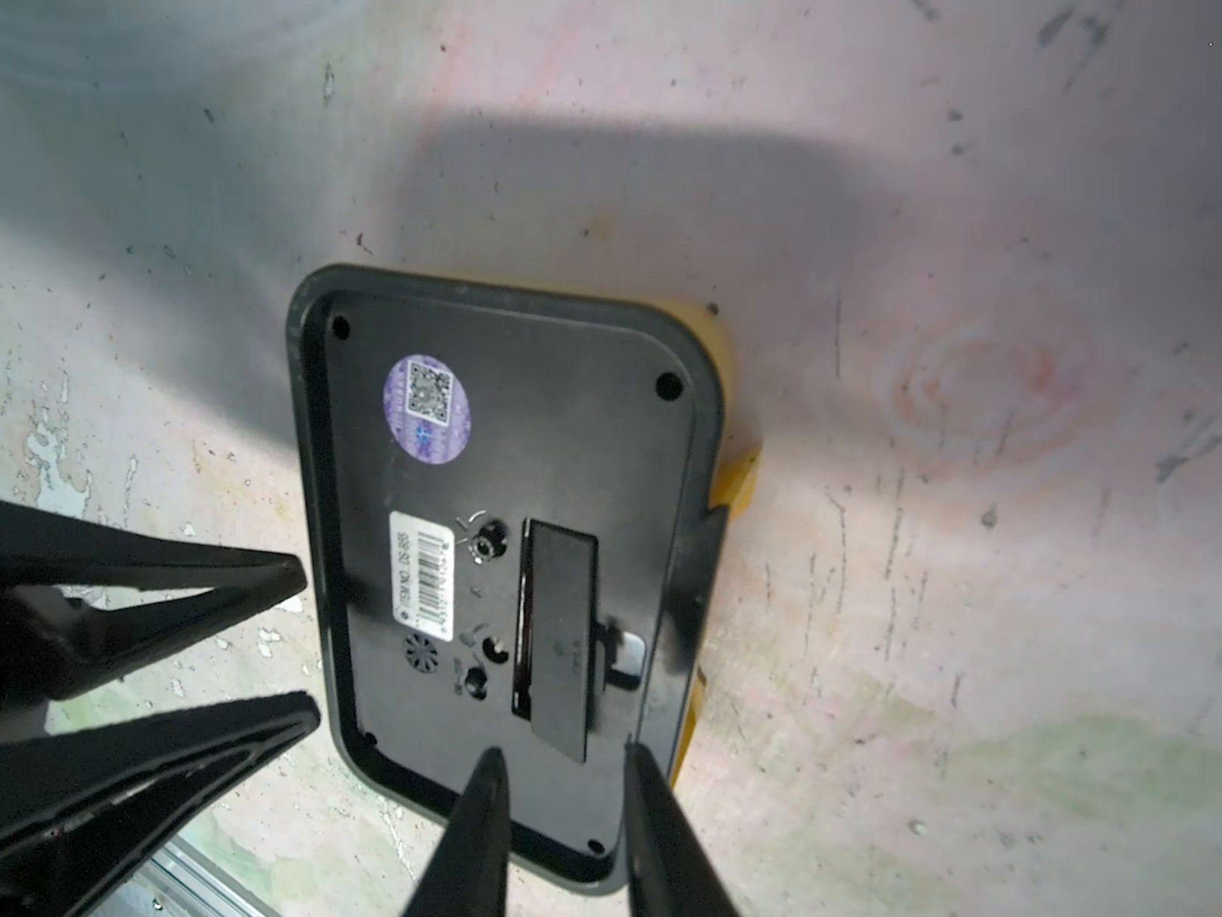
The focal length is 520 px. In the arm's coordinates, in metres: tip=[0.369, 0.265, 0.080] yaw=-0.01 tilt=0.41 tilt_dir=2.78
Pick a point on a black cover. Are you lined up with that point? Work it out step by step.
Black cover: at (554, 627)
Where the gripper would land: (605, 661)
Gap right in the picture ≈ -0.013 m
Gap up in the picture ≈ 0.006 m
Picture right, in the arm's axes = (cos(yaw), sin(yaw)) = (cos(-0.01), sin(-0.01)) = (1.000, -0.010)
Picture up, in the arm's axes = (-sin(yaw), cos(yaw)) = (0.010, 1.000)
Move = gap right × picture right + gap up × picture up = -0.013 × (1.000, -0.010) + 0.006 × (0.010, 1.000) = (-0.013, 0.006) m
Target = tip + move = (0.369, 0.265) + (-0.013, 0.006) = (0.356, 0.271) m
Length of the move = √((-0.013)² + 0.006²) = 0.014 m
Lined up (within 0.02 m)? 0.014 < 0.02, so yes
